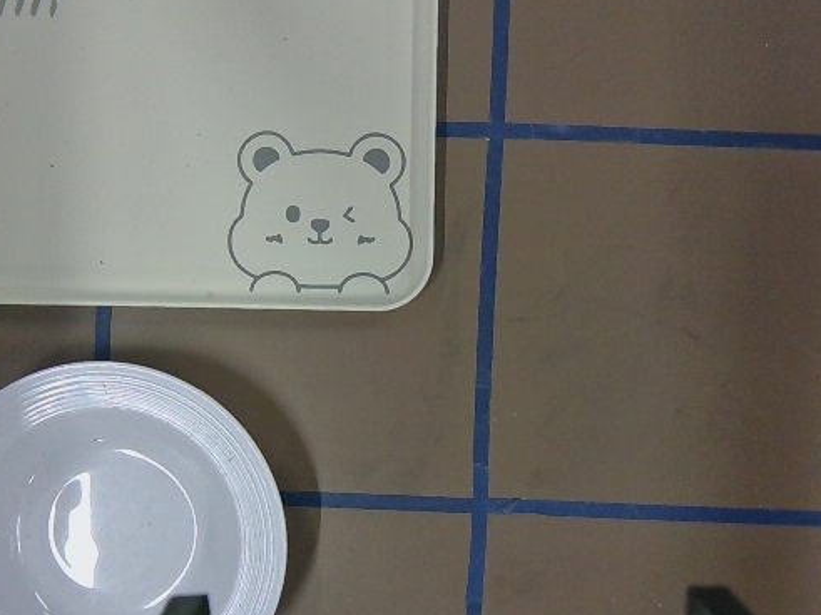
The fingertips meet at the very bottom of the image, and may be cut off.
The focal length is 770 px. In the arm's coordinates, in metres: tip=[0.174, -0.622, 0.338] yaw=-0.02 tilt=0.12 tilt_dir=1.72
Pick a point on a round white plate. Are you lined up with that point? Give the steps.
Round white plate: at (101, 535)
Going straight down, the gripper lands at: (418, 429)
Error right in the image: about -0.204 m
Error up in the image: about -0.066 m
Image right, in the arm's axes = (cos(yaw), sin(yaw)) = (cos(-0.02), sin(-0.02)) = (1.000, -0.020)
Image up, in the arm's axes = (-sin(yaw), cos(yaw)) = (0.020, 1.000)
Move = error right * image right + error up * image up = -0.204 * (1.000, -0.020) + (-0.066) * (0.020, 1.000) = (-0.205, -0.062) m
Target = tip + move = (0.174, -0.622) + (-0.205, -0.062) = (-0.031, -0.684) m
Distance to move = sqrt((-0.205)^2 + (-0.062)^2) = 0.214 m
Lined up (within 0.02 m)? 0.214 >= 0.02, so no
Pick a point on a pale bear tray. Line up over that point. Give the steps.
Pale bear tray: at (132, 112)
Going straight down, the gripper lands at: (418, 429)
Error right in the image: about -0.177 m
Error up in the image: about 0.202 m
Image right, in the arm's axes = (cos(yaw), sin(yaw)) = (cos(-0.02), sin(-0.02)) = (1.000, -0.020)
Image up, in the arm's axes = (-sin(yaw), cos(yaw)) = (0.020, 1.000)
Move = error right * image right + error up * image up = -0.177 * (1.000, -0.020) + 0.202 * (0.020, 1.000) = (-0.173, 0.206) m
Target = tip + move = (0.174, -0.622) + (-0.173, 0.206) = (0.001, -0.416) m
Distance to move = sqrt((-0.173)^2 + 0.206^2) = 0.269 m
Lined up before moving (within 0.02 m)? 0.269 >= 0.02, so no
